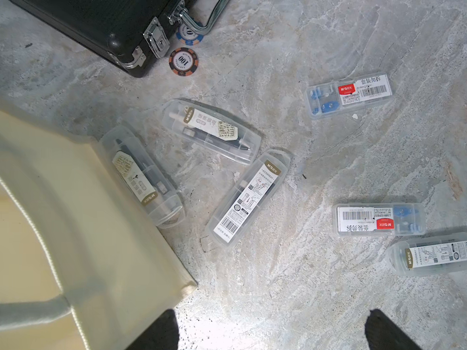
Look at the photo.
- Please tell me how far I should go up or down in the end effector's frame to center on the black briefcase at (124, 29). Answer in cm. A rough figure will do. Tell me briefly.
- It's 13cm up in the gripper's frame.
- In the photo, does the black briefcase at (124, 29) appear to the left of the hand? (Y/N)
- Y
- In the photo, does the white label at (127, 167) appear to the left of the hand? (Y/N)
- Y
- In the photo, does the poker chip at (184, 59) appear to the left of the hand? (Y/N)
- Y
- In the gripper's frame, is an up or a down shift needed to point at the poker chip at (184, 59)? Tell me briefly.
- Move the gripper up.
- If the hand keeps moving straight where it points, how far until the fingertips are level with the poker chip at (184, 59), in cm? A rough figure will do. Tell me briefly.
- Approximately 31cm.
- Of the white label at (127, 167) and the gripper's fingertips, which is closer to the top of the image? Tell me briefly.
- The white label at (127, 167) is nearer the top of the image than the gripper's fingertips.
